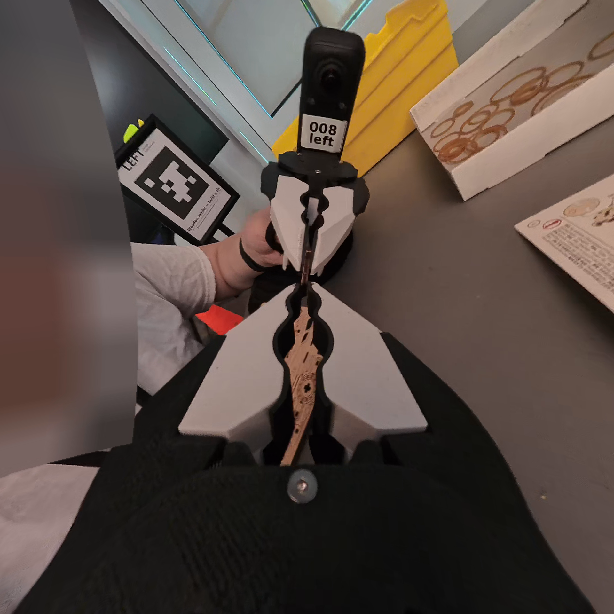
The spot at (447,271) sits 20.2 cm from the camera.
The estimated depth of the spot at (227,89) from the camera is 224.1 cm.
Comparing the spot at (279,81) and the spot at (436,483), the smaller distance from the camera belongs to the spot at (436,483).
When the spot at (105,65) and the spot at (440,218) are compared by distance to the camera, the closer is the spot at (440,218).
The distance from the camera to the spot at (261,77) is 223.3 cm.
